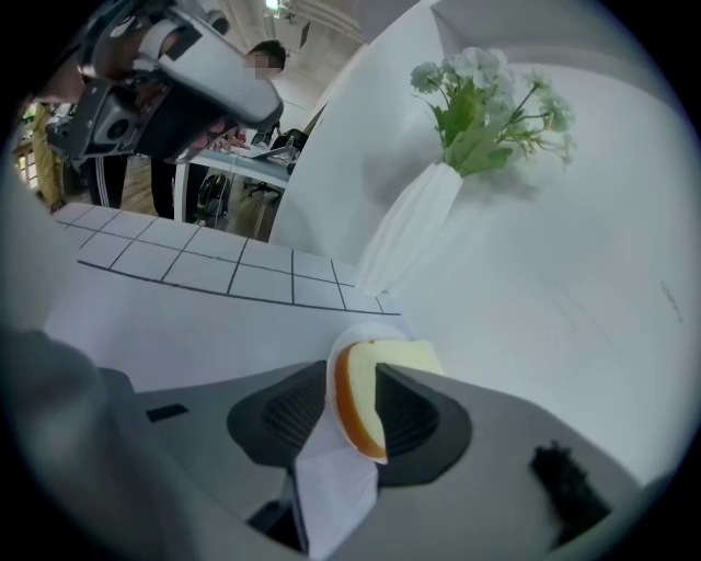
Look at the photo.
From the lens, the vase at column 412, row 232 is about 0.197 meters away.
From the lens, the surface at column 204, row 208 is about 1.019 meters away.
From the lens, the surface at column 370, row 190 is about 0.427 meters away.
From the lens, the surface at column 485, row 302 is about 0.168 meters away.
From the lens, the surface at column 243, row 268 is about 0.169 meters away.
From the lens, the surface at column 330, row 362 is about 0.142 meters away.
